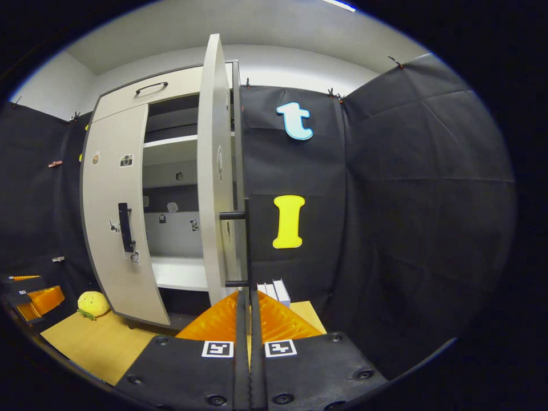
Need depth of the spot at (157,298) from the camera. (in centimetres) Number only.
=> 38.5
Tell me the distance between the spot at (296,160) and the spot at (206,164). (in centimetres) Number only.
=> 73.0
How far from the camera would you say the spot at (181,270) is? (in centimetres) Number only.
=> 52.6
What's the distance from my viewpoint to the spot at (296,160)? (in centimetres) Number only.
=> 82.8
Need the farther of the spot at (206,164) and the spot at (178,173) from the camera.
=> spot at (178,173)
